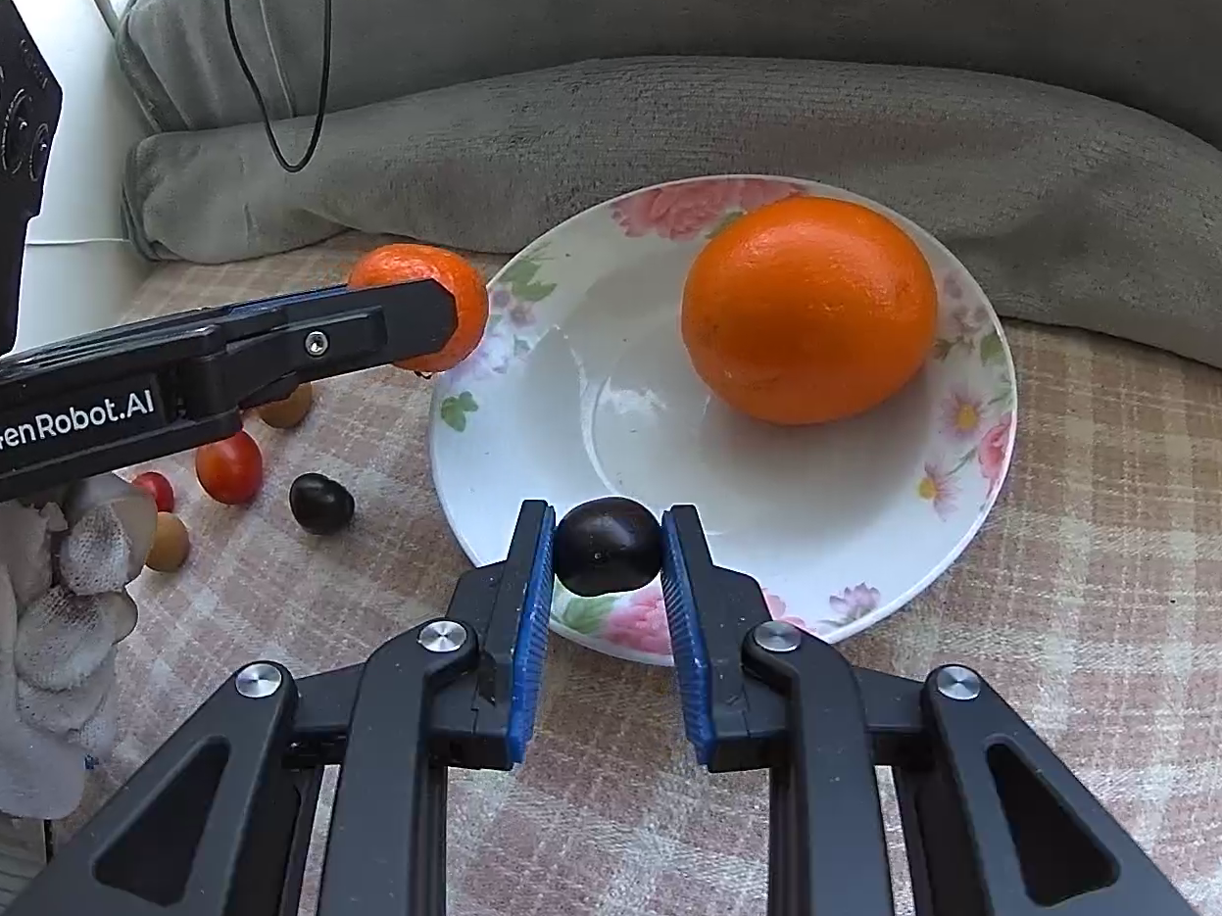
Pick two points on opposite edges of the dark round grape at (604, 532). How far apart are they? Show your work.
Real span ≈ 1.9 cm
Endpoints: (602, 498), (610, 594)
Span in pixels = √((610 − 602)² + (594 − 498)²) = 96 px
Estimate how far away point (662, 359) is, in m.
0.211
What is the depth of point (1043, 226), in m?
0.169
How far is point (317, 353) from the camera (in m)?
0.116
